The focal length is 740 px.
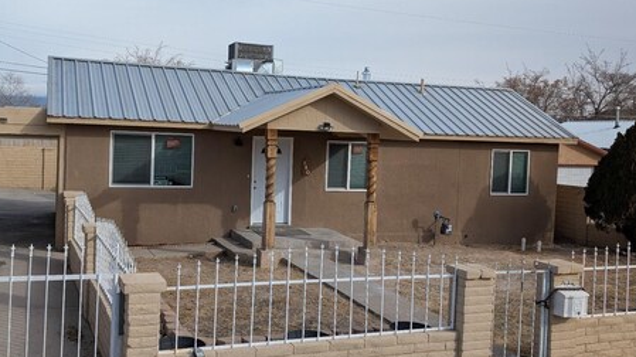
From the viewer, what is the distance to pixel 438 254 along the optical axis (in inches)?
630

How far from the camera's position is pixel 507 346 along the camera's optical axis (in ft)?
27.9

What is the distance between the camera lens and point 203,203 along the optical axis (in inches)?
621

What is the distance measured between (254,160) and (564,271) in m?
9.65

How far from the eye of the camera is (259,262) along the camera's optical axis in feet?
44.2

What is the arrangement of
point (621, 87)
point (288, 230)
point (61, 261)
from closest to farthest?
point (61, 261) < point (288, 230) < point (621, 87)

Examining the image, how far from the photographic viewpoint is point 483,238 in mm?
18404

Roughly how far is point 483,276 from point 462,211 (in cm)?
1138

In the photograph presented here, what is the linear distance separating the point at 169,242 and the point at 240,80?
4.76 m

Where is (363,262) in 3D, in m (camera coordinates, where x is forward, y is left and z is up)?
(14.17, -0.85, -1.59)

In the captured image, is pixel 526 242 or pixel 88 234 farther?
pixel 526 242

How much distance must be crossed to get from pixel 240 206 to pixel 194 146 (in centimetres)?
164

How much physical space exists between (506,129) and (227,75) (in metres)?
6.94

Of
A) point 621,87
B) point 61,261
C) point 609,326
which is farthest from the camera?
point 621,87

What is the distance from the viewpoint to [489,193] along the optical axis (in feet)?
60.3

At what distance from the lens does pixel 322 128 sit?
13836 millimetres

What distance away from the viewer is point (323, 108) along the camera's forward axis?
13.8m

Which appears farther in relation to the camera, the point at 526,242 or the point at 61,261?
the point at 526,242

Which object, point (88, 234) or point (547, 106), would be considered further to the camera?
point (547, 106)

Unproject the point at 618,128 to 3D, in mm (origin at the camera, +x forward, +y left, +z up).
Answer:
(29461, -11578, 1957)

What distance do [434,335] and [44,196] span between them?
80.2 feet

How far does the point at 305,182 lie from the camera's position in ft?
54.9

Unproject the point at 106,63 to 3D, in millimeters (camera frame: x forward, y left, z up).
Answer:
(17177, 4969, 2718)
